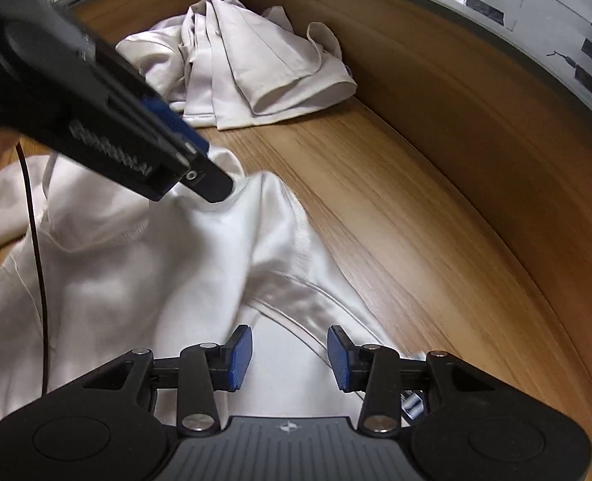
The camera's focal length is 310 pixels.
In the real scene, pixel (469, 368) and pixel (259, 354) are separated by 12.8 cm, point to point.
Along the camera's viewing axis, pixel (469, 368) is 7.5 cm out.
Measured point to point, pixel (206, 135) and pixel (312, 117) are 10.1 cm apart.
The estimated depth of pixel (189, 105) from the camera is 27.1 cm.
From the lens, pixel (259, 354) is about 17.5 cm away.
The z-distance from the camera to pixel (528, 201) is 18.1 cm.
